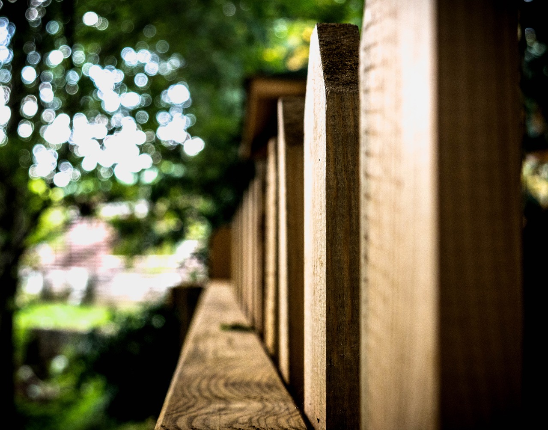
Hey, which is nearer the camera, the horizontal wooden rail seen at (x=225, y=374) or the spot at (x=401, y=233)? Pretty sure it's the spot at (x=401, y=233).
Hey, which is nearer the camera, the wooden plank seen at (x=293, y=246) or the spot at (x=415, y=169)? Pretty sure it's the spot at (x=415, y=169).
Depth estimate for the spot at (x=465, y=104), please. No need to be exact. The depth is 64 cm.
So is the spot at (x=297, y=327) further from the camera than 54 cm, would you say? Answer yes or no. Yes
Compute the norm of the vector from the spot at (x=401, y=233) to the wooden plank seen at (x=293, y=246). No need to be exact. That's roughly 25 cm.
